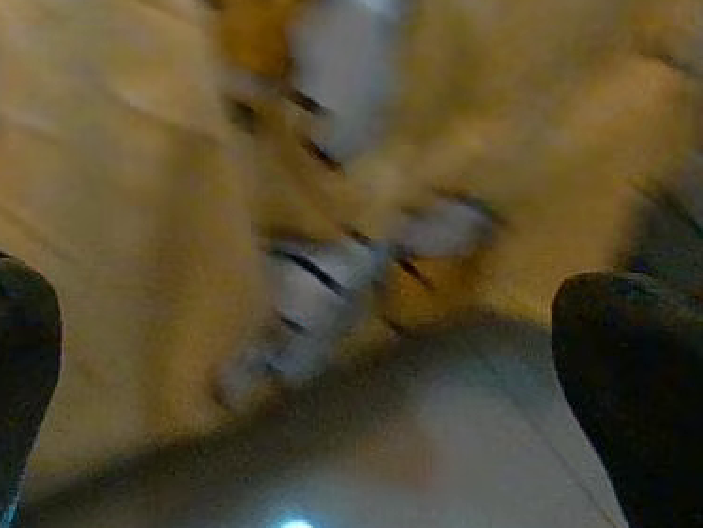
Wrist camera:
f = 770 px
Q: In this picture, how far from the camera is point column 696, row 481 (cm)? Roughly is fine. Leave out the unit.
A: 8
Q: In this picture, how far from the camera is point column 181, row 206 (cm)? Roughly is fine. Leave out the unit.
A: 35
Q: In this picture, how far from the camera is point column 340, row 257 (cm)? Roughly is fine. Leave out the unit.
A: 52
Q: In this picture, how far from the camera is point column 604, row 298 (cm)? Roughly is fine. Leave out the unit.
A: 10
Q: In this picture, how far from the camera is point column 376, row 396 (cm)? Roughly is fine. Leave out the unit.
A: 87
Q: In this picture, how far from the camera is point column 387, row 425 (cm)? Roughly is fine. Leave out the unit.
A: 86
